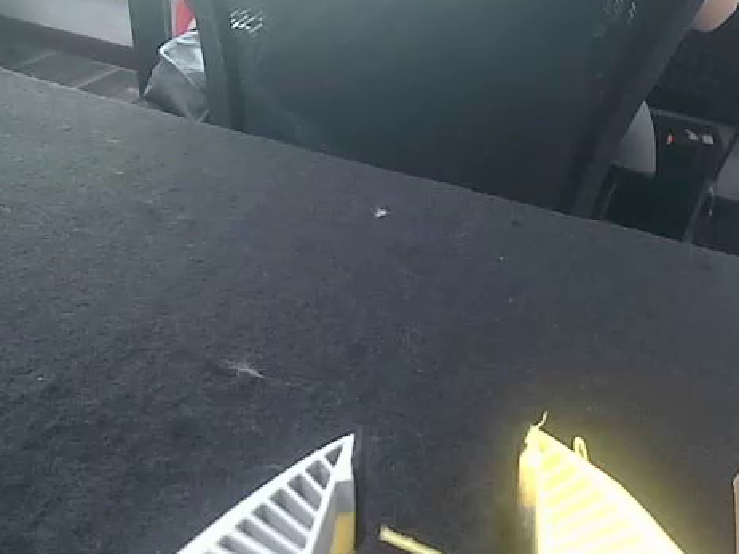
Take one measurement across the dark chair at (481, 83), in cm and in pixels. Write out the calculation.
Physical size ≈ 44.4 cm
Endpoints: (209, 83), (655, 83)
Size in pixels = 655 - 209 = 446 px
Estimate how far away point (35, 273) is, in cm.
33.4
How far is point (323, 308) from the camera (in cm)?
34.2
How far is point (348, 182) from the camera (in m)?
0.446
